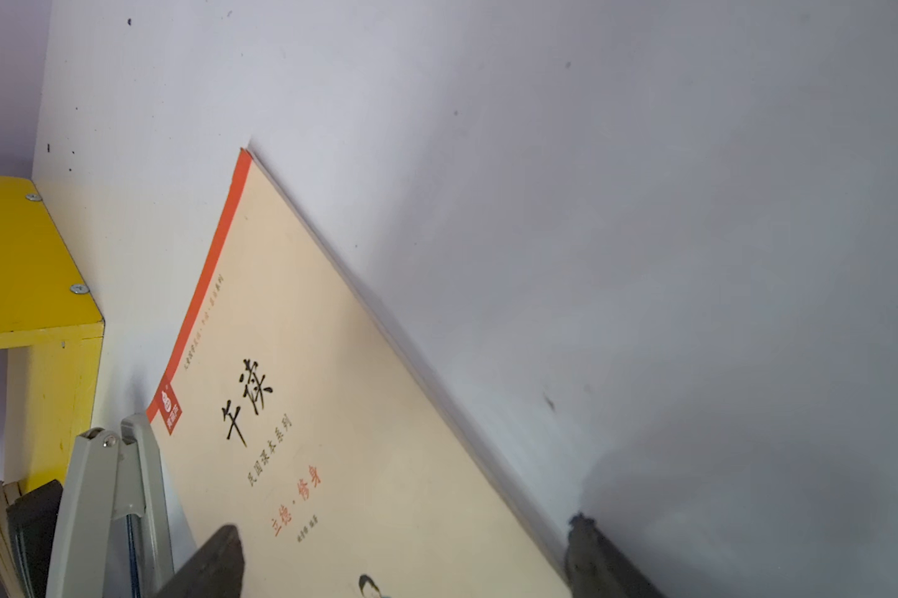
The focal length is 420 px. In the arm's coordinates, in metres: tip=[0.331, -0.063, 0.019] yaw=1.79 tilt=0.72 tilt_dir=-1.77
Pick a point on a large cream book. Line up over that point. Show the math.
Large cream book: at (402, 587)
Going straight down, the gripper lands at: (448, 508)
Offset right in the image ≈ -0.015 m
Offset up in the image ≈ -0.030 m
Image right, in the arm's axes = (cos(yaw), sin(yaw)) = (cos(1.79), sin(1.79)) = (-0.217, 0.976)
Image up, in the arm's axes = (-sin(yaw), cos(yaw)) = (-0.976, -0.217)
Move = offset right · image right + offset up · image up = -0.015 · (-0.217, 0.976) + (-0.030) · (-0.976, -0.217) = (0.033, -0.008) m
New position = tip + move = (0.331, -0.063) + (0.033, -0.008) = (0.364, -0.071) m
Distance to move = √(0.033² + (-0.008)²) = 0.034 m
Lined up already (within 0.02 m)? 0.034 ≥ 0.02, so no
